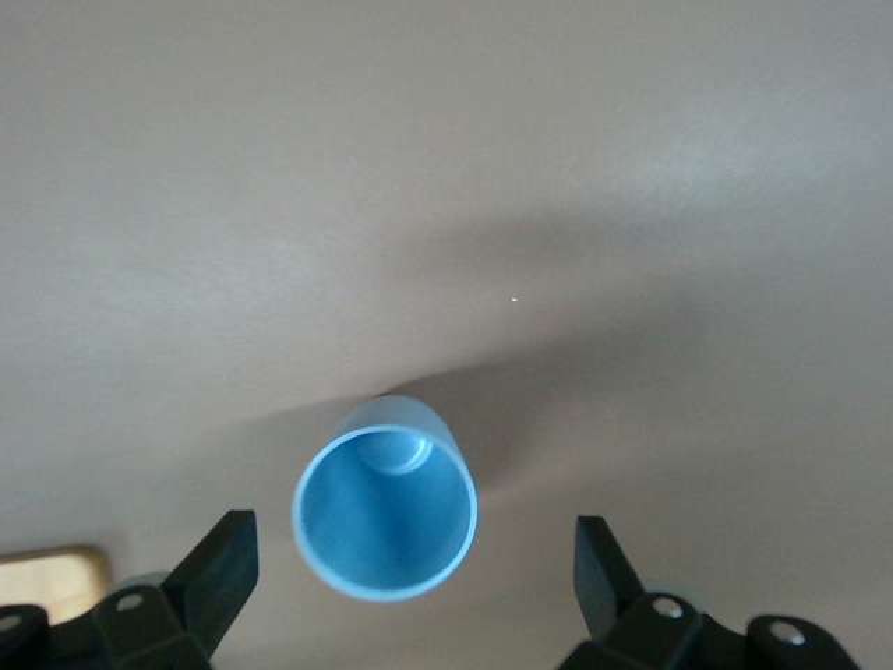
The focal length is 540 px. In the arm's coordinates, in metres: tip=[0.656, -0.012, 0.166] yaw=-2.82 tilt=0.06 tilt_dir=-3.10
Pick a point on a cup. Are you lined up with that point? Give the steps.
Cup: pixel (385, 499)
Where the gripper would land: (418, 413)
Error right in the image ≈ -0.020 m
Error up in the image ≈ -0.044 m
Image right, in the arm's axes = (cos(yaw), sin(yaw)) = (cos(-2.82), sin(-2.82)) = (-0.949, -0.316)
Image up, in the arm's axes = (-sin(yaw), cos(yaw)) = (0.316, -0.949)
Move = error right * image right + error up * image up = -0.020 * (-0.949, -0.316) + (-0.044) * (0.316, -0.949) = (0.005, 0.048) m
Target = tip + move = (0.656, -0.012) + (0.005, 0.048) = (0.661, 0.036) m
Distance to move = sqrt(0.005^2 + 0.048^2) = 0.048 m
Lined up (within 0.02 m)? 0.048 >= 0.02, so no
